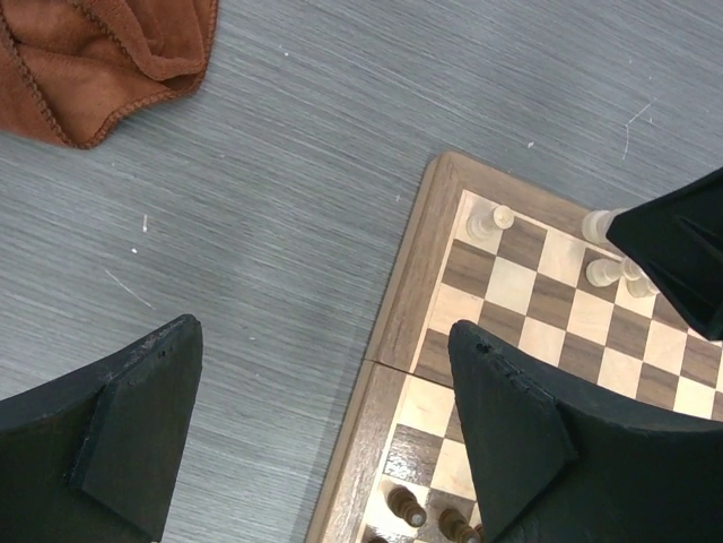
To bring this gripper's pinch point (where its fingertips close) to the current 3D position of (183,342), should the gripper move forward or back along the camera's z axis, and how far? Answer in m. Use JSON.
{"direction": "back", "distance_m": 0.021}

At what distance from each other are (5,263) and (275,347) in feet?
0.529

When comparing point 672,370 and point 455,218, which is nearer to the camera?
point 455,218

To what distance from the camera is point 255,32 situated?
1.046 ft

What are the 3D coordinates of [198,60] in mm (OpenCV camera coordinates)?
(-99, -127, 289)

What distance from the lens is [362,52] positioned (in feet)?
1.107

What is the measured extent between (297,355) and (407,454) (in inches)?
3.43

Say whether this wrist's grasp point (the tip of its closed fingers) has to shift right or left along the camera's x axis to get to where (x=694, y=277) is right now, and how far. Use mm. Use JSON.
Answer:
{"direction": "right", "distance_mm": 136}

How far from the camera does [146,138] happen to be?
0.292 metres

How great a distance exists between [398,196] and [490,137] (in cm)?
8.5

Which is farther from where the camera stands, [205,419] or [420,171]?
[420,171]

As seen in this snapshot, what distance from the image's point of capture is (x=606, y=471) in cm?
6.6

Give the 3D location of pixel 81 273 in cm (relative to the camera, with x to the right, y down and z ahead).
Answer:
(-16.3, 0.1, 27.3)

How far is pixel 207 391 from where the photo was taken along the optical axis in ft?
0.933

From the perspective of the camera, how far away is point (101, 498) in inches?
3.23

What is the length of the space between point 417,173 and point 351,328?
0.378ft

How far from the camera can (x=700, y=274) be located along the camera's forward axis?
186mm

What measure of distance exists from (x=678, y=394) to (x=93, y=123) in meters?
0.411

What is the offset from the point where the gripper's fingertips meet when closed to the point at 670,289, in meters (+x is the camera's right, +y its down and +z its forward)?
(0.129, -0.012, 0.043)

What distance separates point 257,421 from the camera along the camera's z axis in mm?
290

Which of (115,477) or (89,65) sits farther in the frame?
(89,65)

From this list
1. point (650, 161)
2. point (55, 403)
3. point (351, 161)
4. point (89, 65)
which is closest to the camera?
point (55, 403)

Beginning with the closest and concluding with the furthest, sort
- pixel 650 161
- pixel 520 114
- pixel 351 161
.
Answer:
pixel 351 161
pixel 520 114
pixel 650 161

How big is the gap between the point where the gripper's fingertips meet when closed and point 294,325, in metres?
0.158

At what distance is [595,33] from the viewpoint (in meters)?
0.392

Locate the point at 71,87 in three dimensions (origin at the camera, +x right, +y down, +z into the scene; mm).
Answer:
(-160, -101, 259)

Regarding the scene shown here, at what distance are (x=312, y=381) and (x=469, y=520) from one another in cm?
12.4
